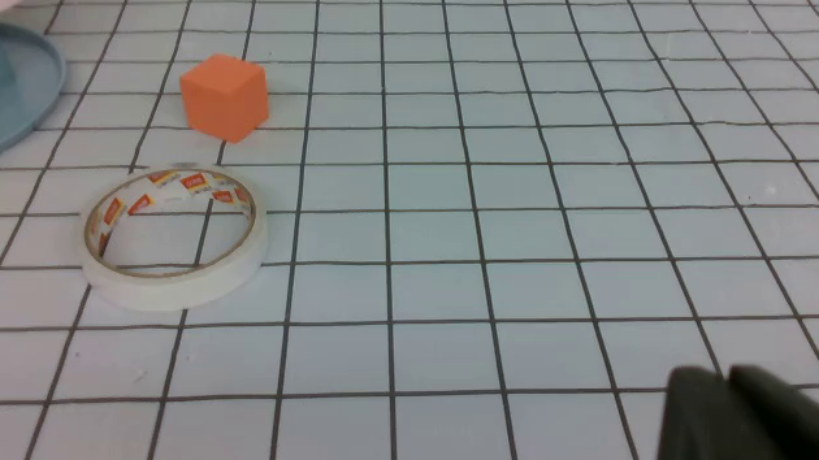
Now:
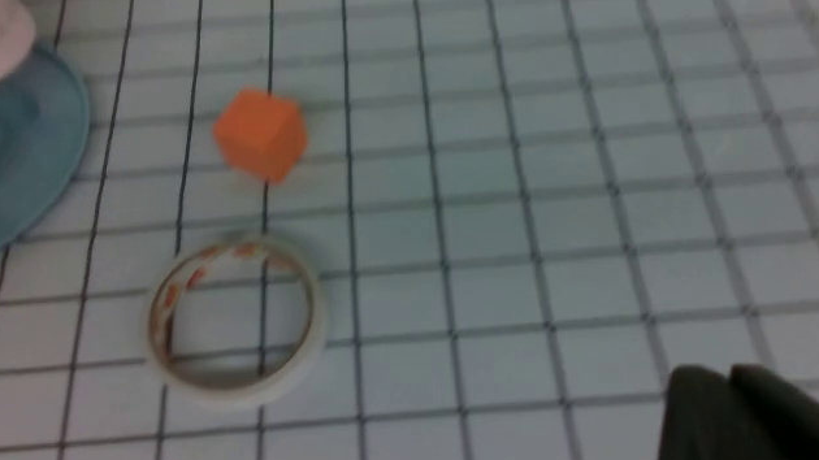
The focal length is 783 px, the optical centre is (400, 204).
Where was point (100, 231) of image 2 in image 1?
[53, 168]
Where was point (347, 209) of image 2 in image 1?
[300, 163]
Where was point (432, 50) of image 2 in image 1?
[393, 62]
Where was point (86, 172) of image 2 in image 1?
[49, 125]
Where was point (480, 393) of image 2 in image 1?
[409, 305]
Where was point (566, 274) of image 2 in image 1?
[502, 223]
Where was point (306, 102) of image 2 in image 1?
[271, 89]
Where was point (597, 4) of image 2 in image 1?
[546, 43]
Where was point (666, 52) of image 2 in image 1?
[606, 78]
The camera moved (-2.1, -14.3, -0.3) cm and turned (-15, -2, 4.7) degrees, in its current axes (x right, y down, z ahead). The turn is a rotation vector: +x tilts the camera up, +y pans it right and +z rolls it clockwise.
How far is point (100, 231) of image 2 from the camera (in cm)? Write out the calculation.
Same point in image 1: (53, 168)
Lens distortion: small
Without the rotation = (53, 168) rotated by (15, 2, -4.7) degrees = (61, -13)
Disparity in y = -13 - 231 = -244 px
Pixels from centre = -13 - 204 = -217 px
Depth = (focal length * move down - pixels from centre * move ahead) / disparity = (783 * (-14.3) - (-217) * (-0.3)) / (-244) = (-11196.9 - 65.1) / (-244) = -11262 / (-244) = 46.2 cm
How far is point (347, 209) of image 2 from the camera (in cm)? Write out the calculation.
Same point in image 1: (300, 163)
Lens distortion: small
Without the rotation = (300, 163) rotated by (15, 2, -4.7) degrees = (312, -42)
Disparity in y = -42 - 209 = -251 px
Pixels from centre = -42 - 204 = -246 px
Depth = (focal length * move down - pixels from centre * move ahead) / disparity = (783 * (-14.3) - (-246) * (-0.3)) / (-251) = (-11196.9 - 73.8) / (-251) = -11270.7 / (-251) = 44.9 cm
